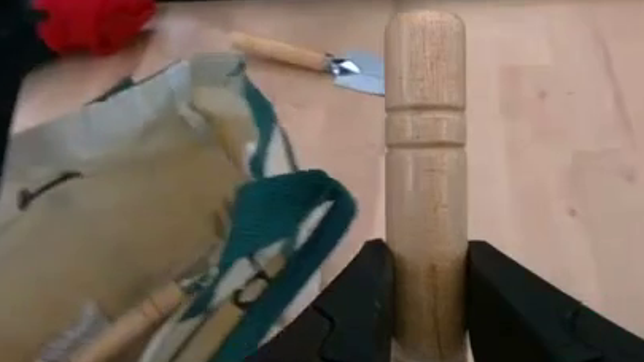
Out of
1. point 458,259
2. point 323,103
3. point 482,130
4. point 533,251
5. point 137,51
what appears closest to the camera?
point 458,259

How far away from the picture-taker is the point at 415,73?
0.306 feet

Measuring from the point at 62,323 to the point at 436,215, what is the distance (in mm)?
227

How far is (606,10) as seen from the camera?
1.445 ft

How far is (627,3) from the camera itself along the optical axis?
0.440m

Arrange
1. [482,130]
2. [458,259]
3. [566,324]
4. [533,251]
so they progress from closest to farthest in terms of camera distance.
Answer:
[566,324] < [458,259] < [533,251] < [482,130]

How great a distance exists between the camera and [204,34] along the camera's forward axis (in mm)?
509

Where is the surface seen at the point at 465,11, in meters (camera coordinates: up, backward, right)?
(0.159, -0.469, 0.134)

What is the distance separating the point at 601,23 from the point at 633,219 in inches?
8.17

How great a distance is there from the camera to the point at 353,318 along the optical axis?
0.231 ft

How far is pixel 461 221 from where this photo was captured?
9.4 cm

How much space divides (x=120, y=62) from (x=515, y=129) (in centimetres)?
36.7

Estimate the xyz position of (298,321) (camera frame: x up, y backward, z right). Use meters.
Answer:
(-0.019, -0.071, -0.003)

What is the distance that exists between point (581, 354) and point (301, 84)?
1.322 ft

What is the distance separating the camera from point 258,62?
472mm

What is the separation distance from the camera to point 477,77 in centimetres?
41.7

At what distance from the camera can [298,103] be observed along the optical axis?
432mm

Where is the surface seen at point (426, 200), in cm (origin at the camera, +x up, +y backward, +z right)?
(-0.4, -9.3, 1.9)

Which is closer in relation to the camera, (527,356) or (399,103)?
(527,356)

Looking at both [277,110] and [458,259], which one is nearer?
[458,259]

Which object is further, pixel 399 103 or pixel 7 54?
pixel 7 54

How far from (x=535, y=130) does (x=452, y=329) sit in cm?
31.7
